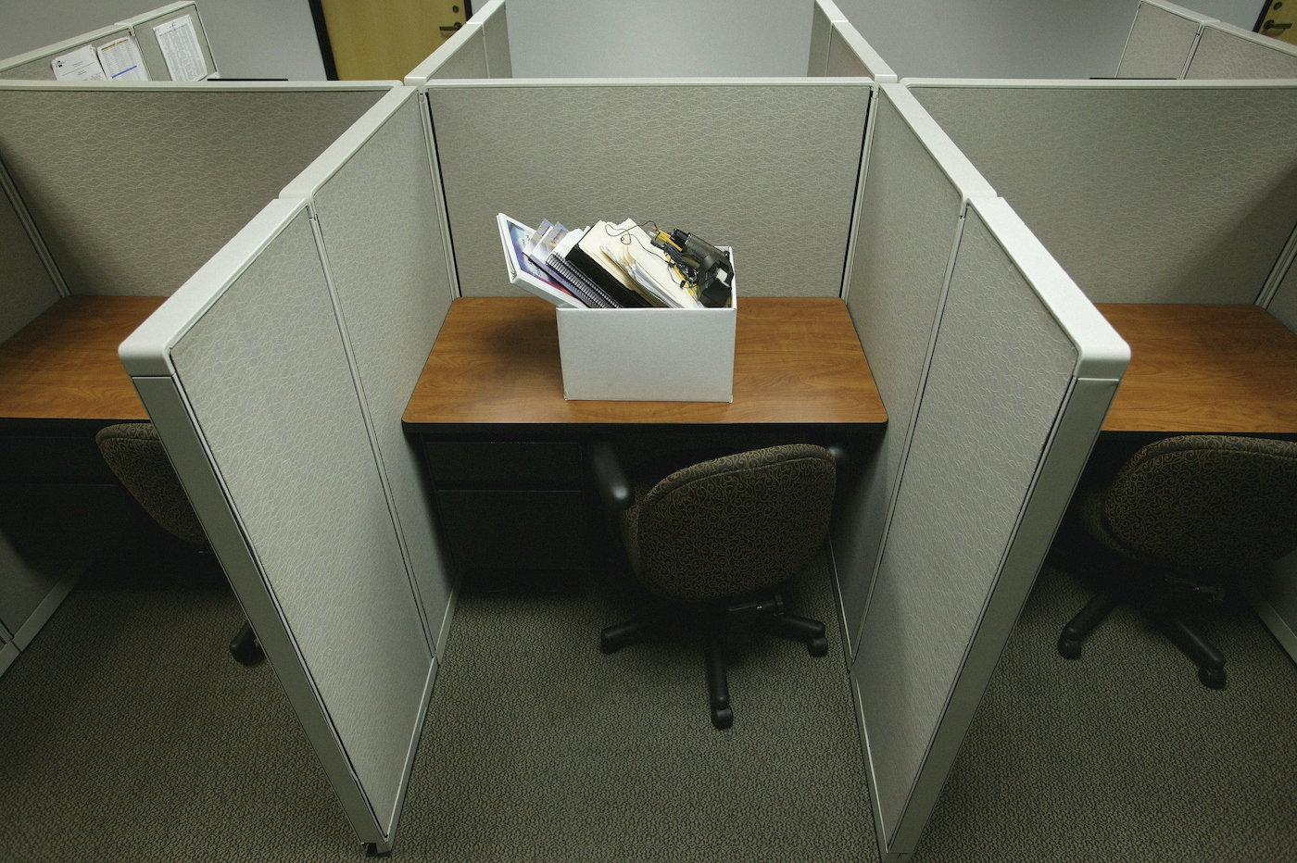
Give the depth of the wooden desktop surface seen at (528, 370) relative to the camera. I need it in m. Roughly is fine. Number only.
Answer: 2.4
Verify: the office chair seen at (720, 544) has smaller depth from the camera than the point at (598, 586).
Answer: yes
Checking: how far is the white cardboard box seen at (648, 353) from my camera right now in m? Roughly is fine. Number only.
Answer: 2.1
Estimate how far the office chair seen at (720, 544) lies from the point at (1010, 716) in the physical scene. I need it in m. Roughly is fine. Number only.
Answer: 1.1
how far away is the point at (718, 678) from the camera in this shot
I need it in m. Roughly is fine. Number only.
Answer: 2.4
